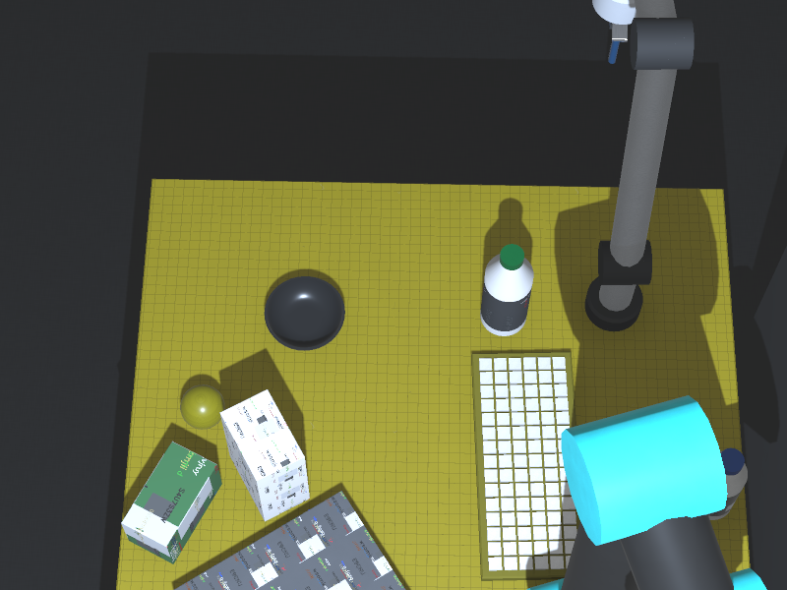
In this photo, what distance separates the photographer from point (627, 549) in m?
1.602

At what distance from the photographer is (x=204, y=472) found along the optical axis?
2.139 m

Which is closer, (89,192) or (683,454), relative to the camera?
(683,454)

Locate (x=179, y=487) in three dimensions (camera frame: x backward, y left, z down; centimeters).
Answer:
(-213.1, 26.0, 23.4)

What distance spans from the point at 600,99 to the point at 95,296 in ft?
3.360

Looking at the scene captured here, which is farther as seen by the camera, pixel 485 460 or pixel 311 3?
pixel 311 3

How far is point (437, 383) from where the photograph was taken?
2.271m

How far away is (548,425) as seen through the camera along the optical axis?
87.87 inches

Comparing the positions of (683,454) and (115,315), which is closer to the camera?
(683,454)

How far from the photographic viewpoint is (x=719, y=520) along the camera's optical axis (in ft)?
7.197

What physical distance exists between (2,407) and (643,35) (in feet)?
5.283

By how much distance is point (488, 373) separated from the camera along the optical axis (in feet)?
7.411

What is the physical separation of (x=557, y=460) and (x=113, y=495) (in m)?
1.062

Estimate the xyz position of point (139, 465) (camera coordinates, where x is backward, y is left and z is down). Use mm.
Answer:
(-2221, 323, 216)

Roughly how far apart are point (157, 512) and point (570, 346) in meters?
0.580

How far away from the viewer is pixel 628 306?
2.280 m

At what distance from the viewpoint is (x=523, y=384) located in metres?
2.255
